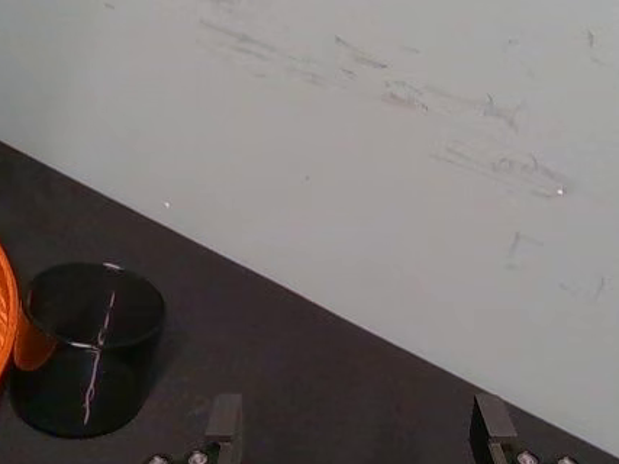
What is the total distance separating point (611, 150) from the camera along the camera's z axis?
343 millimetres

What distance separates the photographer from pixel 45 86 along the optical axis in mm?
482

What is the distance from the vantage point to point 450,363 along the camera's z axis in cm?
42.5

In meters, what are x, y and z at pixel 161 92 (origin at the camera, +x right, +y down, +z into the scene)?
(-0.113, -0.107, 0.444)

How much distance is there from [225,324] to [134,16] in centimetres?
23.9

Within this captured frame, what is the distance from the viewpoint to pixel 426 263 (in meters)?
0.408

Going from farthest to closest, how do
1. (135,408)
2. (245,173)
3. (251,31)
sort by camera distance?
(245,173) > (251,31) > (135,408)

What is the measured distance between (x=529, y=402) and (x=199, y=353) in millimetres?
243

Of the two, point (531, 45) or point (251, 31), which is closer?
point (531, 45)

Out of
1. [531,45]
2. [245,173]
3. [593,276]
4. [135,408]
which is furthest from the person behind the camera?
[245,173]

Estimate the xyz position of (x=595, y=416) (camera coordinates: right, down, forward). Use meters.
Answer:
(0.206, 0.134, 0.398)

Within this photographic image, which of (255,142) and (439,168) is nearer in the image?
(439,168)

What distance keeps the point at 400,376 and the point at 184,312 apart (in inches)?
6.09

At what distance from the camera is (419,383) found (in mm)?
396

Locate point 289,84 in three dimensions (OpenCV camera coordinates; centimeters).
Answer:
(-1.4, -10.4, 40.5)

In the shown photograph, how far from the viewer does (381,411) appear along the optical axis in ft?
1.178

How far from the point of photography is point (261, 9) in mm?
396

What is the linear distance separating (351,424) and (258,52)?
0.847 feet

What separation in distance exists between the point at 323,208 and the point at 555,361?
0.656 feet

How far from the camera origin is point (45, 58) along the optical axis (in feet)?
1.555

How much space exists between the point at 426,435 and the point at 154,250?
9.33 inches

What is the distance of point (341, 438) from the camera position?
0.327 meters

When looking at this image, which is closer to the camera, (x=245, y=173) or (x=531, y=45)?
(x=531, y=45)
